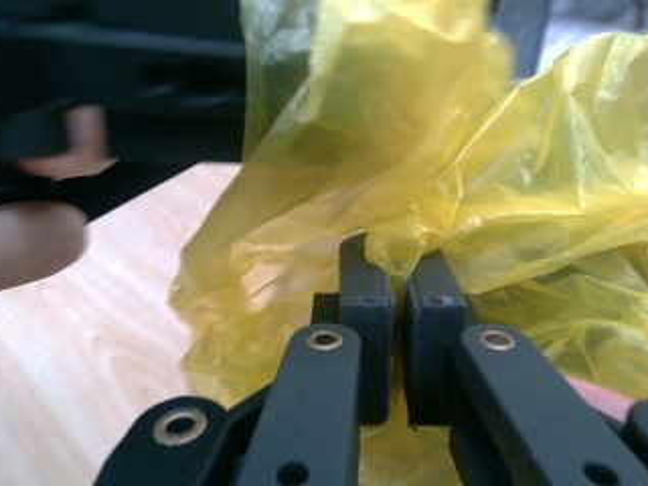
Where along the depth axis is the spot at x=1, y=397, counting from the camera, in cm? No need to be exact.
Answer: Its depth is about 33 centimetres.
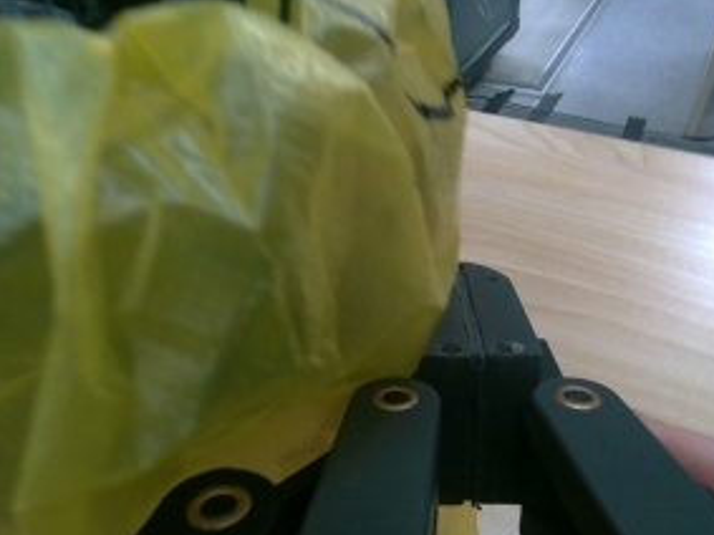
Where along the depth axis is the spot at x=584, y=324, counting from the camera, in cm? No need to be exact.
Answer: Its depth is about 21 centimetres.
